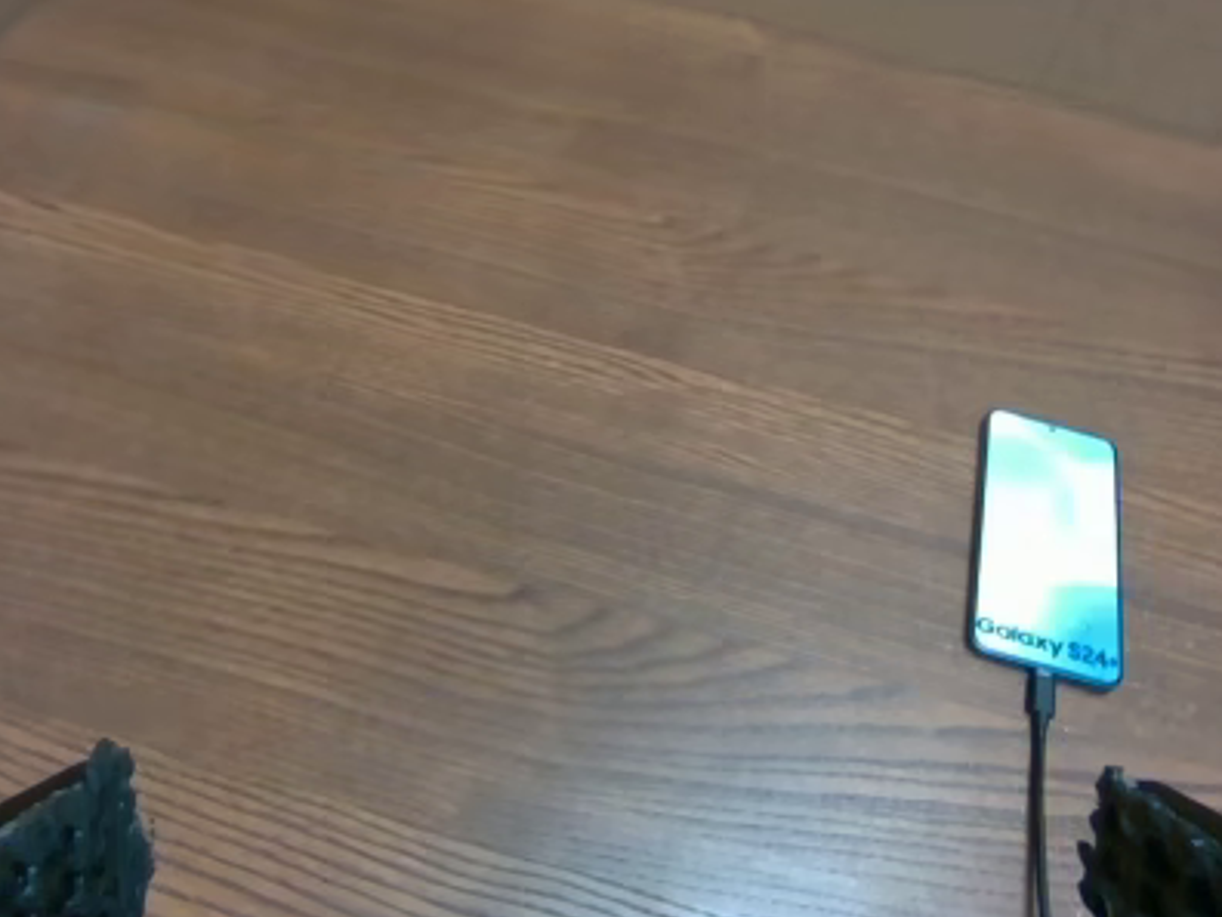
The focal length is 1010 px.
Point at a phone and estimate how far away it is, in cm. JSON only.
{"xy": [1044, 619], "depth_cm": 49.8}
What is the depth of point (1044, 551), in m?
0.52
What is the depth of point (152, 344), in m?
0.54
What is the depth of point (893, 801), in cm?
44.4
